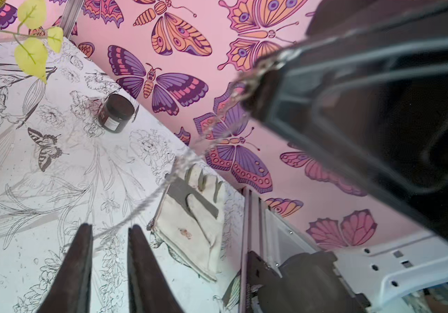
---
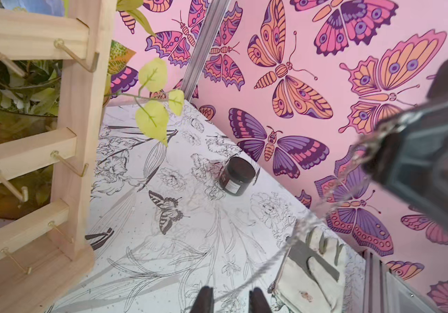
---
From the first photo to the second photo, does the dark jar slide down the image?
Yes.
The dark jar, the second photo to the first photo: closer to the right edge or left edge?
Left edge.
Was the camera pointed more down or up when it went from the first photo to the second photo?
Up.
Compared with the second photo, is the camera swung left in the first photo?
No.
